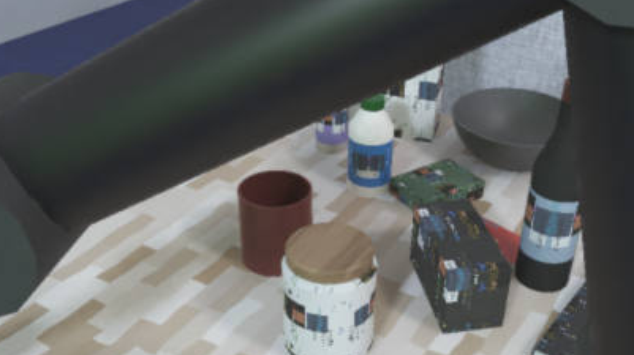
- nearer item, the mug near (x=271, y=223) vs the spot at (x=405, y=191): The mug near (x=271, y=223)
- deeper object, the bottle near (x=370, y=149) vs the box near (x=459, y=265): The bottle
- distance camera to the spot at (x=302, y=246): 26.8 in
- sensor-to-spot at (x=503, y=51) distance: 55.4 in
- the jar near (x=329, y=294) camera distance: 25.8 in
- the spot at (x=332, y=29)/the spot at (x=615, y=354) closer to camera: The spot at (x=332, y=29)
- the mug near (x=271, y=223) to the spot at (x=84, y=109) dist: 18.0 in
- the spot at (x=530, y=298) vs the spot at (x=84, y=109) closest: The spot at (x=84, y=109)
